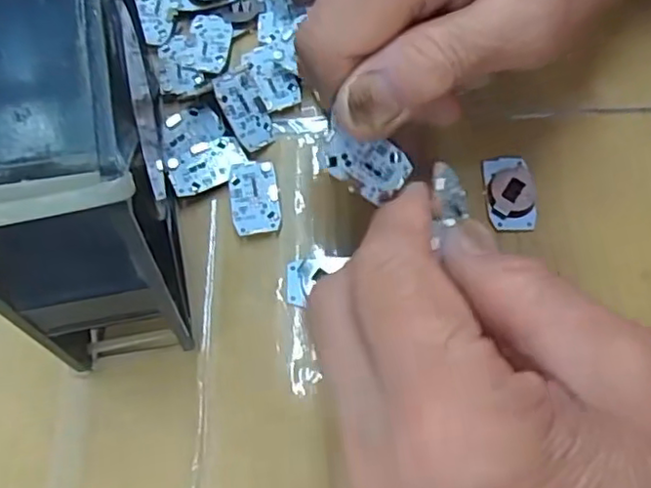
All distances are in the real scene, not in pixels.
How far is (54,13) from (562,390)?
0.444ft

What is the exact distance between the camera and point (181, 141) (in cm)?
24.4

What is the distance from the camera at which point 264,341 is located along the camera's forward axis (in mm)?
221

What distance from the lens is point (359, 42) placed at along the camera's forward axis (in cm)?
17.5

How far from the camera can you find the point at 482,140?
0.24 metres

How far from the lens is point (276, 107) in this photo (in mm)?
252

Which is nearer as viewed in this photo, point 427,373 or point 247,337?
point 427,373

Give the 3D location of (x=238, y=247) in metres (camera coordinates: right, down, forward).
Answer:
(-0.033, 0.001, 0.235)

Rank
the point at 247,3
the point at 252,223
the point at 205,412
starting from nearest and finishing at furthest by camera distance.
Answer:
the point at 205,412 < the point at 252,223 < the point at 247,3

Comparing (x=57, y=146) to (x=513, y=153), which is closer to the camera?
(x=57, y=146)

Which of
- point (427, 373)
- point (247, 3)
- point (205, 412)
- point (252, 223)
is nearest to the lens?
point (427, 373)

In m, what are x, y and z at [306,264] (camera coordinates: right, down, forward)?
(-0.007, 0.007, 0.224)

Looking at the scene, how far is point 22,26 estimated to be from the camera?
12.8cm

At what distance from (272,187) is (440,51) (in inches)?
3.44

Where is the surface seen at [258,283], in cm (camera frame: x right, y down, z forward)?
(-2.5, 1.4, 23.0)

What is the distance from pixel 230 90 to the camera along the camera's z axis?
24.2 cm

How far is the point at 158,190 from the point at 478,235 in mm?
121

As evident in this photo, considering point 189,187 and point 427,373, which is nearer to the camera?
point 427,373

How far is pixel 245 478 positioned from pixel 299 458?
0.02 m

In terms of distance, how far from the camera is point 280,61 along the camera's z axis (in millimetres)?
251

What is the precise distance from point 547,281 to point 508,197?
0.08 metres

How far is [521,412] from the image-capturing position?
118 millimetres

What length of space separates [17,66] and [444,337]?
0.10 metres
